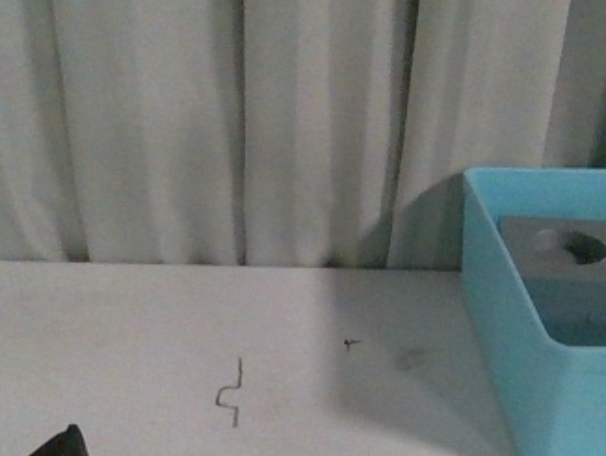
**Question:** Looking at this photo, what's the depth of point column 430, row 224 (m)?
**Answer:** It's roughly 0.607 meters from the lens.

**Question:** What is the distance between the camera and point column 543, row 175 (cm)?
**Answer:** Roughly 57.2 centimeters.

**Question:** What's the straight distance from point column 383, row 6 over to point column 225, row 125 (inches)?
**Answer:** It comes to 5.7 inches.

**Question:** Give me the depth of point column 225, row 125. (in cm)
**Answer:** Roughly 56.9 centimeters from the viewpoint.

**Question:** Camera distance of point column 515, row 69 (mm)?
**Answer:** Its depth is about 538 millimeters.

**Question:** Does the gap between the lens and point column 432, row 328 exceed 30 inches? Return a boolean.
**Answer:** false

